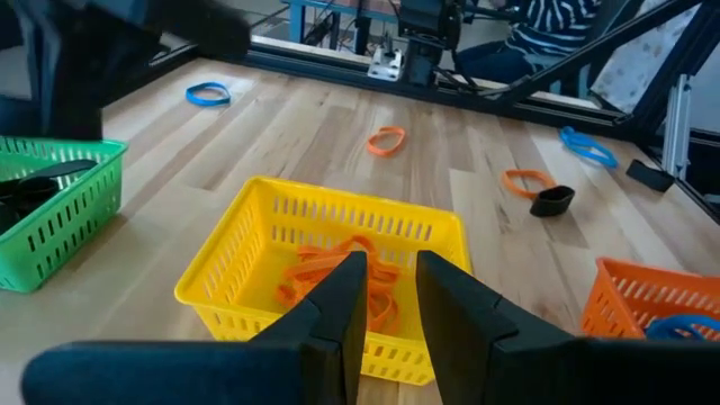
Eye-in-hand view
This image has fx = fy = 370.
Question: Horizontal and vertical move so the jaws point at the orange basket near (641, 293)? [cm] Round it.
Answer: Right 18 centimeters, then down 9 centimeters

Question: Should the hand be moved left or right to match up with the green basket near (41, 242)?
Answer: Left

Question: Is the yellow basket near (286, 214) at a distance of less than 10 centimeters from the tips of the gripper fingers? (yes/no)
Answer: No

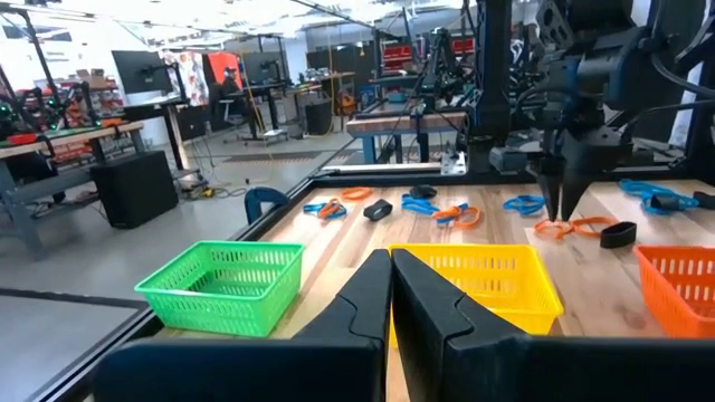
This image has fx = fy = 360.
Question: Horizontal and vertical move so the jaws point at the yellow basket near (497, 273)? [cm] Round it.
Answer: Right 13 centimeters, then down 14 centimeters

Question: Should the hand be moved left or right to match up with the orange basket near (676, 267)?
Answer: Right

Question: Is the green basket near (205, 299) at a distance of less than 10 centimeters from the tips of the gripper fingers? (yes/no)
Answer: No

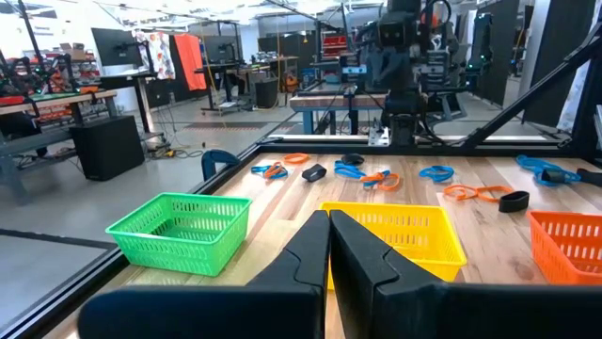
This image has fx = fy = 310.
Question: Horizontal and vertical move so the jaws point at the yellow basket near (412, 226)? [cm] Round it.
Answer: Right 12 centimeters, then down 14 centimeters

Question: Should the hand be moved left or right to match up with the green basket near (195, 243)?
Answer: Left

Question: Is the orange basket near (565, 232) at a distance of less than 50 centimeters from the tips of the gripper fingers? (yes/no)
Answer: Yes

